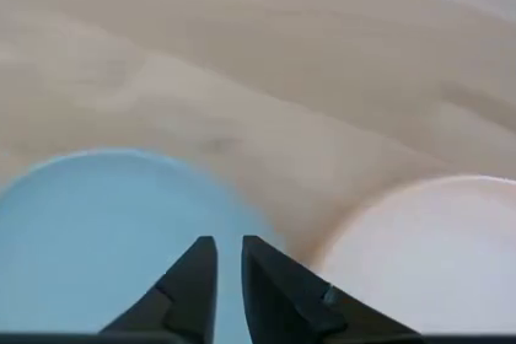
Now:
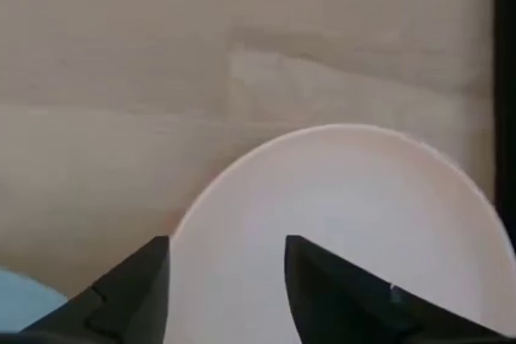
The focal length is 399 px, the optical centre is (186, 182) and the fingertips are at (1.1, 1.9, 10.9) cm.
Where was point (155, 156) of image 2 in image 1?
[350, 160]
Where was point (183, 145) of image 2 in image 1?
[374, 159]
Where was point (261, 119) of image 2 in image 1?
[445, 159]
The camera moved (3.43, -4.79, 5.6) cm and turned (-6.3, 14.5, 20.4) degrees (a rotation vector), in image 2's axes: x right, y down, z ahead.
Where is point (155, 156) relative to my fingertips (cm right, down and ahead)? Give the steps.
Same point in image 1: (350, 160)
Lens distortion: small
With the camera's turn undone = (350, 160) rotated by (6.3, -14.5, -20.4) degrees = (220, 83)
Parallax in y = 83 - 156 = -73 px
Pixels from centre = 83 - 182 = -99 px
Depth = (focal length * move down - pixels from centre * move ahead) / parallax = (399 * (-4.79) - (-99) * 5.6) / (-73) = (-1911.21 - (-554.4)) / (-73) = -1356.81 / (-73) = 18.6 cm
Right of the camera = (x - centre x) * depth / focal length = (155 - 186) * 18.6 / 399 = -1.4 cm
Down from the camera = (y - centre y) * depth / focal length = (156 - 182) * 18.6 / 399 = -1.2 cm
From the fingertips = (right, down, depth) - fingertips = (-1.4, -1.2, 18.6) - (1.1, 1.9, 10.9) = (-2.5, -3.1, 7.7) cm
Between the fingers? no
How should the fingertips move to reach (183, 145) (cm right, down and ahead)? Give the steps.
Same point in image 1: (374, 159)
Lens distortion: small
With the camera's turn undone = (374, 159) rotated by (6.3, -14.5, -20.4) degrees = (240, 75)
Parallax in y = 75 - 145 = -70 px
Pixels from centre = 75 - 182 = -107 px
Depth = (focal length * move down - pixels from centre * move ahead) / parallax = (399 * (-4.79) - (-107) * 5.6) / (-70) = (-1911.21 - (-599.2)) / (-70) = -1312.01 / (-70) = 18.7 cm
Right of the camera = (x - centre x) * depth / focal length = (183 - 186) * 18.7 / 399 = -0.1 cm
Down from the camera = (y - centre y) * depth / focal length = (145 - 182) * 18.7 / 399 = -1.7 cm
From the fingertips = (right, down, depth) - fingertips = (-0.1, -1.7, 18.7) - (1.1, 1.9, 10.9) = (-1.2, -3.6, 7.8) cm
Between the fingers? no
